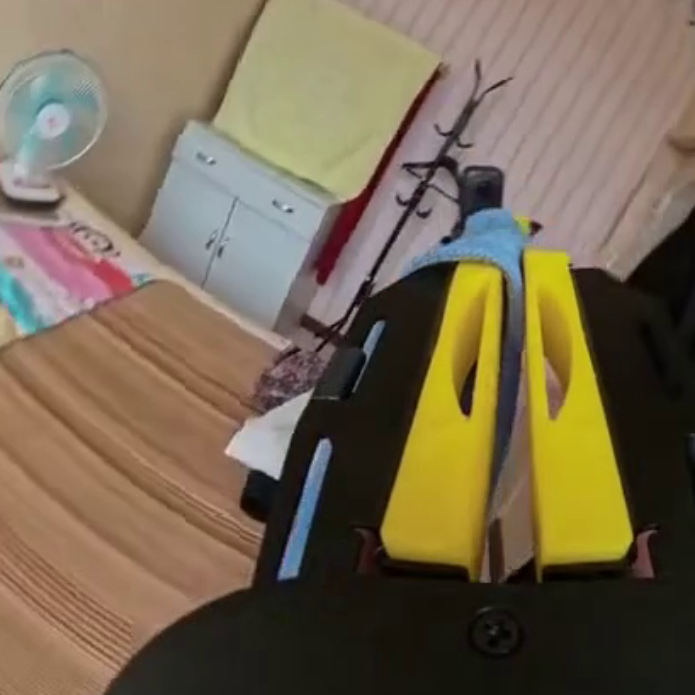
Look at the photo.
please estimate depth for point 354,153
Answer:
2.36 m
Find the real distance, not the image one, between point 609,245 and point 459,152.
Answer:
1.05 m
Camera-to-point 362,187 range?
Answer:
2.38 m
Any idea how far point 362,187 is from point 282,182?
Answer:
0.40 m
